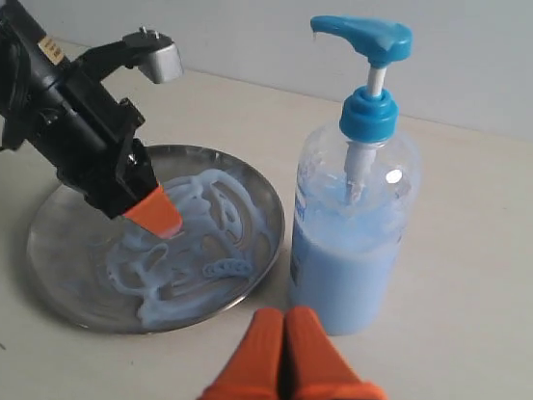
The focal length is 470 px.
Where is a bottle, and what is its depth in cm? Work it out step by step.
Pixel: (359, 168)
Endpoints: (298, 172), (419, 182)
Apparent span = sqrt((419 - 298)**2 + (182 - 172)**2) = 121 px
Actual span ~ 8.4 cm
Depth = focal length * actual span / apparent span = 470 * 8.4 / 121 = 32.6 cm
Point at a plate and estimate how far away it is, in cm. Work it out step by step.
Pixel: (104, 274)
Endpoints: (40, 293), (274, 190)
Apparent span = sqrt((274 - 40)**2 + (293 - 190)**2) = 256 px
Actual span ~ 25.4 cm
Depth = focal length * actual span / apparent span = 470 * 25.4 / 256 = 46.6 cm
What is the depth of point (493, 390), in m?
0.394
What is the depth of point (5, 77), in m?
0.306
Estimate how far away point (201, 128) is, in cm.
63.6
